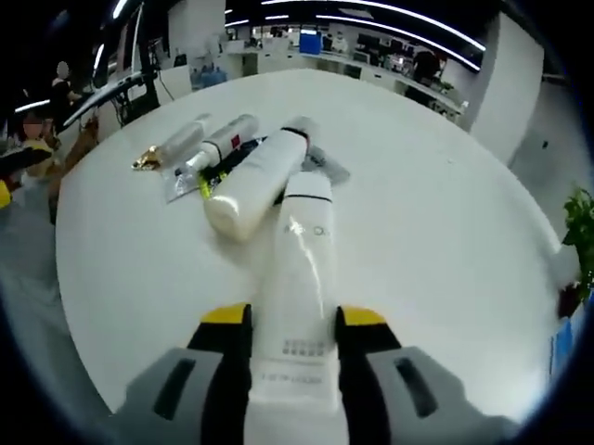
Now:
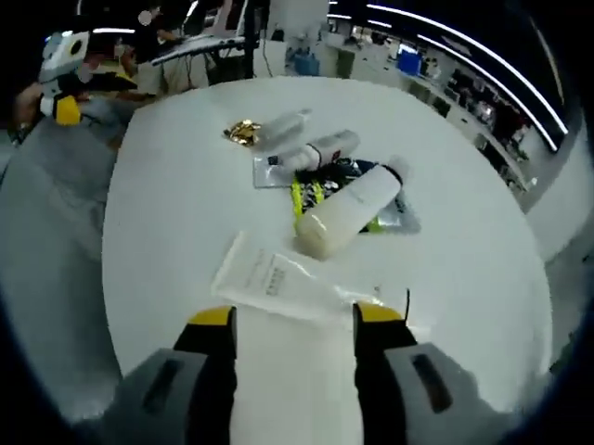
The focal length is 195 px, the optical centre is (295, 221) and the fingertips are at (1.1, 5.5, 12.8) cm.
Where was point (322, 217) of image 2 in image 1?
[225, 196]
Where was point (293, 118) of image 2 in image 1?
[191, 126]
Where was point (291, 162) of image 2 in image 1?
[193, 164]
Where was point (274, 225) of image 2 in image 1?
[192, 229]
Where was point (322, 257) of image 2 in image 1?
[241, 237]
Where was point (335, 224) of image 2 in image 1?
[240, 198]
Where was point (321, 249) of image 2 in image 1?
[234, 229]
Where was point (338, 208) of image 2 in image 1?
[238, 182]
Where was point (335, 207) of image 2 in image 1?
[235, 182]
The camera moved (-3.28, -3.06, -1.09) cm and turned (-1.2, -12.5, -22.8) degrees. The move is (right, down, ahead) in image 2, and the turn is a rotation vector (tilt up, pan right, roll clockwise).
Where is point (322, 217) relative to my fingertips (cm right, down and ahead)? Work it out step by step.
Match in image 1: (225, 196)
Lens distortion: small
Corrected for the turn = (225, 196) rotated by (1.2, 12.5, 22.8) degrees = (284, 177)
Shift in y = 177 - 217 = -40 px
Pixels from centre = 177 - 221 = -44 px
Depth = (focal length · move down - pixels from centre · move ahead) / shift = (195 · (-3.06) - (-44) · (-1.09)) / (-40) = (-596.7 - 47.96) / (-40) = -644.66 / (-40) = 16.1 cm
Right of the camera = (x - centre x) · depth / focal length = (322 - 295) · 16.1 / 195 = 2.2 cm
Down from the camera = (y - centre y) · depth / focal length = (217 - 221) · 16.1 / 195 = -0.3 cm
From the fingertips = (right, down, depth) - fingertips = (2.2, -0.3, 16.1) - (1.1, 5.5, 12.8) = (1.1, -5.8, 3.3) cm
Would closing now pinch that exact spot? no
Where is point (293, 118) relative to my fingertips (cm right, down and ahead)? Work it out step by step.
Match in image 1: (191, 126)
Lens distortion: too large to triangulate
Depth by eye ≈ 26.3 cm
Right of the camera ≈ -0.2 cm
Down from the camera ≈ -15.5 cm
From the fingertips = (right, down, depth) - fingertips = (-0.2, -15.5, 26.3) - (1.1, 5.5, 12.8) = (-1.3, -21.0, 13.5) cm
Would closing now pinch that exact spot? no
